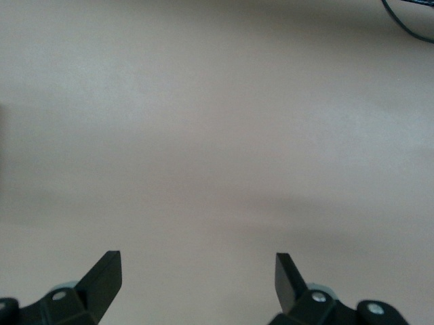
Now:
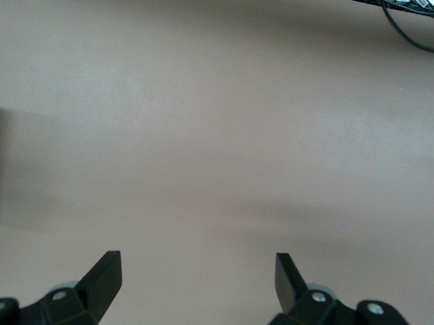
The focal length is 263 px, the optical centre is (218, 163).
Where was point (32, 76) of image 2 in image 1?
[24, 68]
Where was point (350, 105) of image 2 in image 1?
[347, 97]
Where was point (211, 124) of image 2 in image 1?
[207, 117]
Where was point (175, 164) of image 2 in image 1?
[170, 158]
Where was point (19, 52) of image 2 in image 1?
[9, 44]
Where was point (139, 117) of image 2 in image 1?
[133, 110]
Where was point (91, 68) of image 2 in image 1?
[84, 60]
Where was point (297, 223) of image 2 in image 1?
[293, 215]
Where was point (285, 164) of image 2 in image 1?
[281, 157]
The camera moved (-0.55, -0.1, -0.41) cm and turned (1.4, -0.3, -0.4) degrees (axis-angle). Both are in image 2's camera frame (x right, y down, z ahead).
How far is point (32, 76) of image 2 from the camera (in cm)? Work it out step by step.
Match in image 1: (24, 68)
Lens distortion: small
Corrected for the turn = (24, 68) rotated by (-1.4, 0.3, 0.4) degrees = (28, 74)
Disparity in x = 28 - 32 = -4 px, too small to triangulate
Depth ≈ 53.9 cm
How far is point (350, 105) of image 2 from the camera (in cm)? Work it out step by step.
Match in image 1: (347, 97)
Lens distortion: small
Corrected for the turn = (347, 97) rotated by (-1.4, 0.3, 0.4) degrees = (348, 105)
Disparity in x = 348 - 350 = -2 px, too small to triangulate
Depth ≈ 56.2 cm
